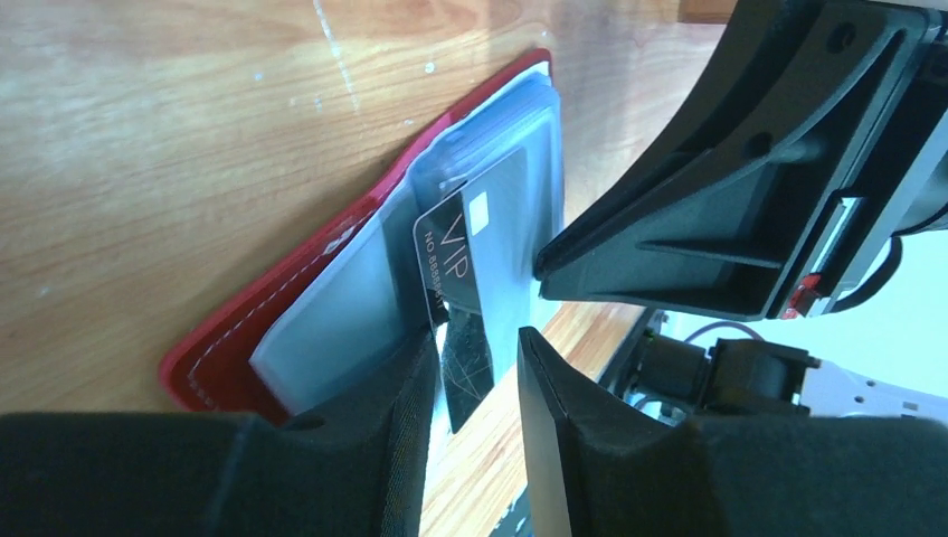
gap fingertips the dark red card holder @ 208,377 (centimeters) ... 7.6
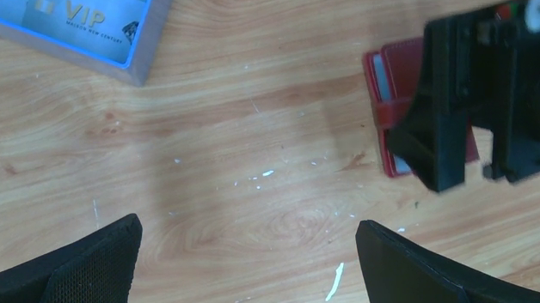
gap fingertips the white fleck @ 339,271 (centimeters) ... 18.2
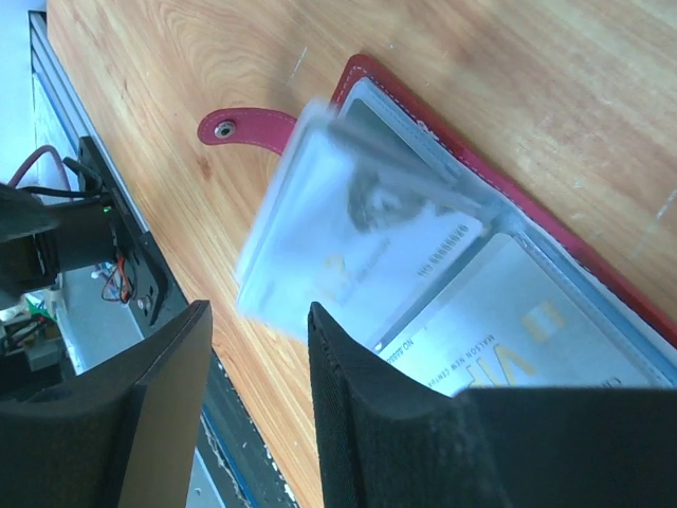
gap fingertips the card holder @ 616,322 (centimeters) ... 10.1
